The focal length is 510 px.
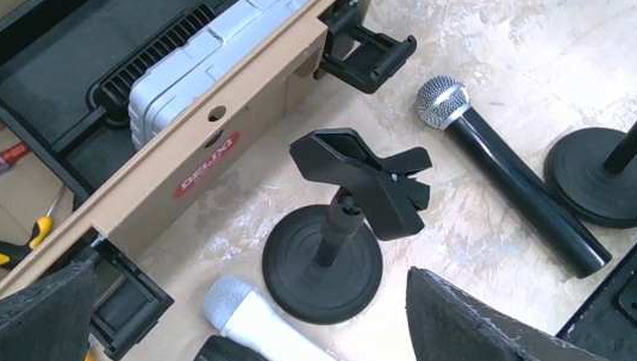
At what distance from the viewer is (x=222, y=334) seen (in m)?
0.415

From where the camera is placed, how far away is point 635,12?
623mm

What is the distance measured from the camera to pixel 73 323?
0.122 m

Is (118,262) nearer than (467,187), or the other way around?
(118,262)

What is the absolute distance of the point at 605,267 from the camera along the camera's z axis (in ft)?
1.647

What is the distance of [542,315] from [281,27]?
0.347 metres

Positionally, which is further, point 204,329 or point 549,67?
point 549,67

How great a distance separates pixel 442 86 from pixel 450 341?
16.60 inches

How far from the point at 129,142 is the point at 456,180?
1.049ft

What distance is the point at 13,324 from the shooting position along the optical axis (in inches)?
3.67

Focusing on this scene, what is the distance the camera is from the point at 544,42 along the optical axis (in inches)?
23.42

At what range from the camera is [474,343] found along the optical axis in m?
0.100

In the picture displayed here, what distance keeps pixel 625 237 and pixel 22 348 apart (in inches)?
21.67

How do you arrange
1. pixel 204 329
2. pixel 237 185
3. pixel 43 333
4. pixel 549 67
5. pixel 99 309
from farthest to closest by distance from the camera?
pixel 549 67, pixel 237 185, pixel 204 329, pixel 99 309, pixel 43 333

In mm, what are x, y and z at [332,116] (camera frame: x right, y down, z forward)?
(13, -66, 535)

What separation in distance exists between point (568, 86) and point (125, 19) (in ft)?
1.529

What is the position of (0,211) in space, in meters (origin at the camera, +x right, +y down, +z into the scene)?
(-0.297, 0.029, 0.452)

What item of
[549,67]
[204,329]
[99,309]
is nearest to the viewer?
[99,309]

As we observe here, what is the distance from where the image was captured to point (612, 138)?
0.537 m

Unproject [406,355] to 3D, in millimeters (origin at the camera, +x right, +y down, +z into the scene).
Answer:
(77, 154, 453)

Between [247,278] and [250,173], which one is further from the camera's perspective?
[250,173]

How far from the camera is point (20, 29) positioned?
1.343 feet

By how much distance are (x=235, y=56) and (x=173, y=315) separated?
0.764 feet
